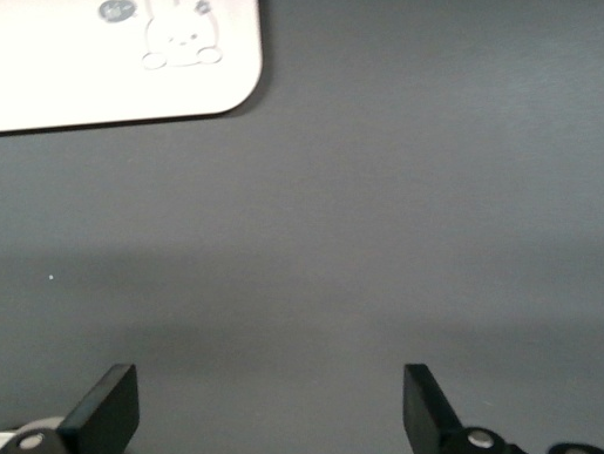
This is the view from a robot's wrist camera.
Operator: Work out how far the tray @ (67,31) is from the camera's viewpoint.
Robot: 31.6cm
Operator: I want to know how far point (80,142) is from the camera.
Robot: 33.3cm
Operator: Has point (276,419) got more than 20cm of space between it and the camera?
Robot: yes
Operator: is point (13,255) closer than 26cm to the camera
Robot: no
